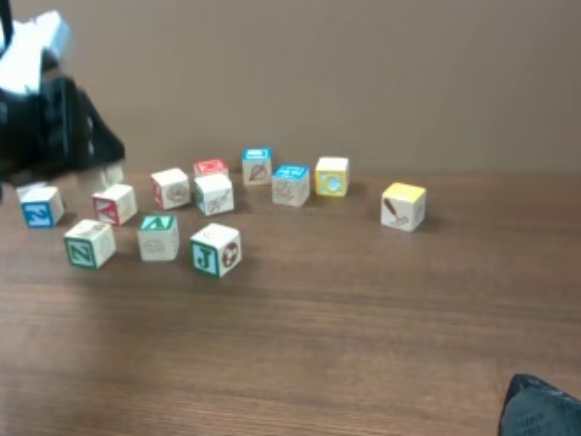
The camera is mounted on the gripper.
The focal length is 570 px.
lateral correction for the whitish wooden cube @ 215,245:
left
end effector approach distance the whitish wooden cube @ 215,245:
32.4 cm
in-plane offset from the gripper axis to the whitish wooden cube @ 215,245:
1.1 cm left, 15.6 cm down
